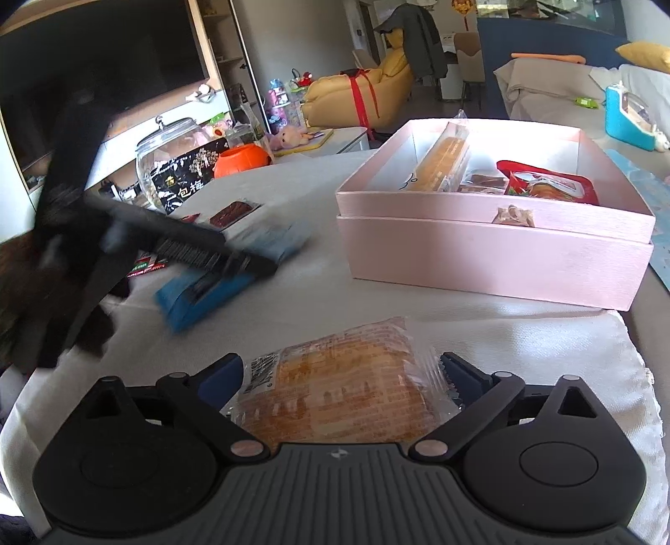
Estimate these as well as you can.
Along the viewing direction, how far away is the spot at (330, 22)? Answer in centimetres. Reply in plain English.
The estimated depth of the spot at (330, 22) from the camera is 338.7 centimeters.

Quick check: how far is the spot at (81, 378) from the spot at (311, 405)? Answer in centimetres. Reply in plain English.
The spot at (81, 378) and the spot at (311, 405) sit about 24.4 centimeters from each other.

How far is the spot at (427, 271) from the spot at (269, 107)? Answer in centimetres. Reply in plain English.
Measured in 3D, the distance from the spot at (427, 271) to the spot at (269, 107) is 331.1 centimeters.

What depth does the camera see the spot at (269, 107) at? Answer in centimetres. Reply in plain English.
Relative to the camera, the spot at (269, 107) sits at a depth of 283.6 centimeters.

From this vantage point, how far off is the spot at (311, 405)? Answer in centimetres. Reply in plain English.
Seen from the camera, the spot at (311, 405) lies at a depth of 10.5 centimeters.

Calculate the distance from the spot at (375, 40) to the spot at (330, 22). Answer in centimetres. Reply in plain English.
The straight-line distance between the spot at (375, 40) and the spot at (330, 22) is 120.7 centimeters.

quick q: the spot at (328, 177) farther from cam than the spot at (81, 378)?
Yes

